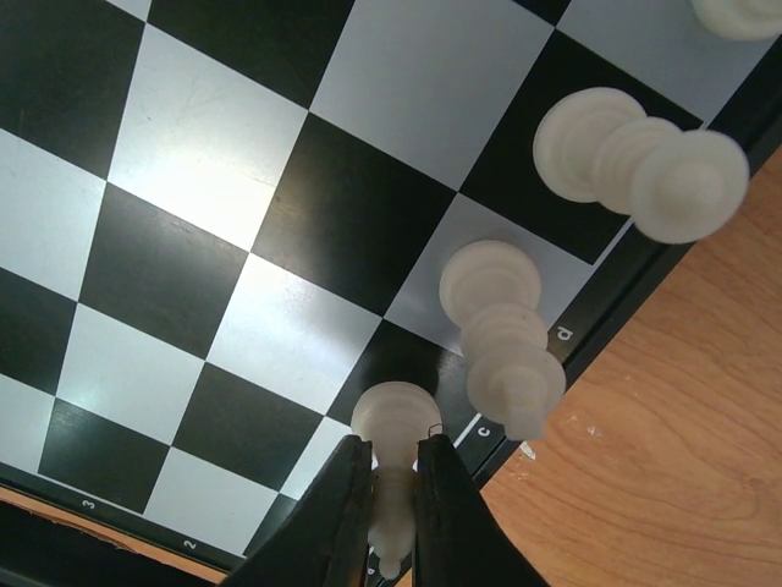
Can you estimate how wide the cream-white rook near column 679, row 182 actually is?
1.2 centimeters
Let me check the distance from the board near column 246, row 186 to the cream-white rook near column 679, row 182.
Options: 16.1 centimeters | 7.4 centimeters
7.4 centimeters
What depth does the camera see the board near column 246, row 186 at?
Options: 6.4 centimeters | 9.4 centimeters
9.4 centimeters
